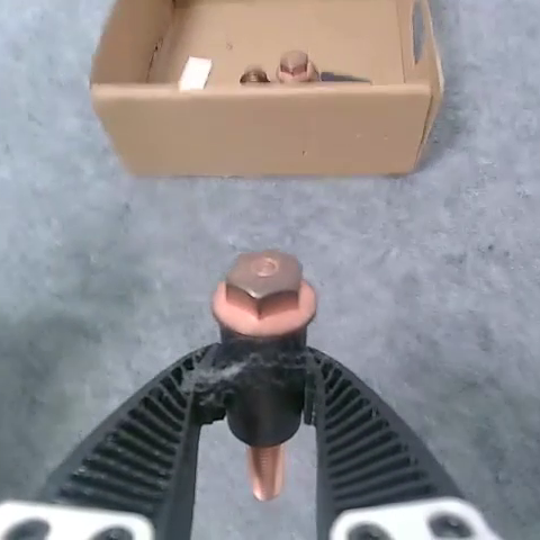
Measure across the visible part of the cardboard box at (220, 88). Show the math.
Physical size ≈ 18.9 cm
Endpoints: (91, 88), (443, 88)
Apparent size = 443 - 91 = 352 px
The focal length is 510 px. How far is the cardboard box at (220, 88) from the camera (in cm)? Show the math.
Distance = focal length · physical size / apparent size = 510 · 18.9 / 352 = 27.4 cm
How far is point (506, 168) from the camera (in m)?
0.319
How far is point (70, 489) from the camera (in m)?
0.080
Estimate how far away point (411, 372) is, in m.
0.261
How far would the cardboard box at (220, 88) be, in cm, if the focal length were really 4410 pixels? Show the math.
Distance = focal length · physical size / apparent size = 4410 · 18.9 / 352 = 236.8 cm
